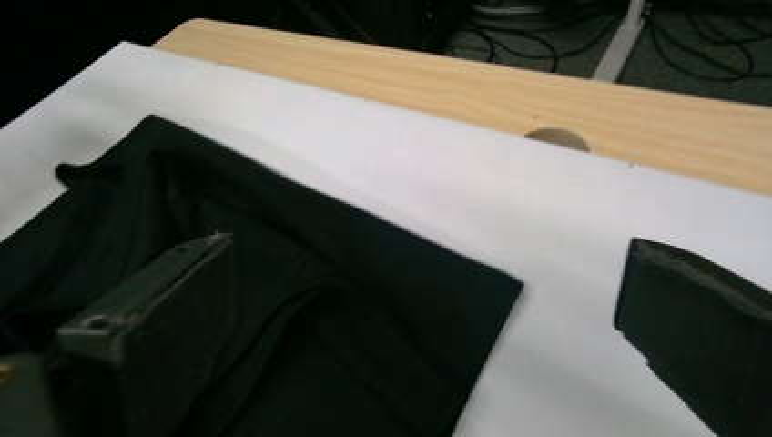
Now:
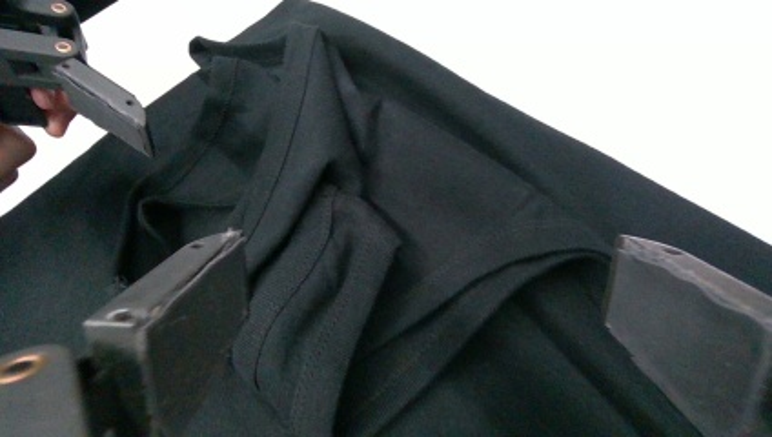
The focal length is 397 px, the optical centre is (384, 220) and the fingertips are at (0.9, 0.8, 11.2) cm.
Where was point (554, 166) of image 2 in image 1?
[326, 228]
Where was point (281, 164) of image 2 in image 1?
[122, 266]
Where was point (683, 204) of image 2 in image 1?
[417, 240]
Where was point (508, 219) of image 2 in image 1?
[285, 273]
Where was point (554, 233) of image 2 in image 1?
[310, 277]
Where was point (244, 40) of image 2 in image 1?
[103, 162]
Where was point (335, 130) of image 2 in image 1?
[162, 229]
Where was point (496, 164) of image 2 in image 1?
[278, 233]
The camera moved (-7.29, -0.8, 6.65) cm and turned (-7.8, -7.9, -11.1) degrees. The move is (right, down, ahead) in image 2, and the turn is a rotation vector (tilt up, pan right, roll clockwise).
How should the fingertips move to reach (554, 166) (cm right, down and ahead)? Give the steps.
In image 1: (326, 228)
Lens distortion: small
With the camera's turn undone = (326, 228) rotated by (7.8, 7.9, 11.1) degrees = (385, 168)
Disparity in x = 385 − 554 = -169 px
Pixels from centre = 385 − 384 = 1 px
Depth = (focal length × move right − pixels from centre × move ahead) / disparity = (397 × (-7.29) − 1 × 6.65) / (-169) = (-2894.13 − 6.65) / (-169) = -2900.78 / (-169) = 17.2 cm
Right of the camera = (x − centre x) × depth / focal length = (554 − 384) × 17.2 / 397 = 7.4 cm
Down from the camera = (y − centre y) × depth / focal length = (166 − 220) × 17.2 / 397 = -2.3 cm
From the fingertips = (right, down, depth) − fingertips = (7.4, -2.3, 17.2) − (0.9, 0.8, 11.2) = (6.5, -3.1, 6.0) cm
Between the fingers? no
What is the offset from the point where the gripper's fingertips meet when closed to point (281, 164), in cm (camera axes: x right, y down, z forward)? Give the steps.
In image 1: (122, 266)
Lens distortion: small
With the camera's turn undone = (122, 266) rotated by (7.8, 7.9, 11.1) degrees = (195, 168)
Disparity in x = 195 − 281 = -86 px
Pixels from centre = 195 − 384 = -189 px
Depth = (focal length × move right − pixels from centre × move ahead) / disparity = (397 × (-7.29) − (-189) × 6.65) / (-86) = (-2894.13 − (-1256.85)) / (-86) = -1637.28 / (-86) = 19.0 cm
Right of the camera = (x − centre x) × depth / focal length = (281 − 384) × 19.0 / 397 = -4.9 cm
Down from the camera = (y − centre y) × depth / focal length = (164 − 220) × 19.0 / 397 = -2.7 cm
From the fingertips = (right, down, depth) − fingertips = (-4.9, -2.7, 19.0) − (0.9, 0.8, 11.2) = (-5.8, -3.5, 7.8) cm
Between the fingers? no
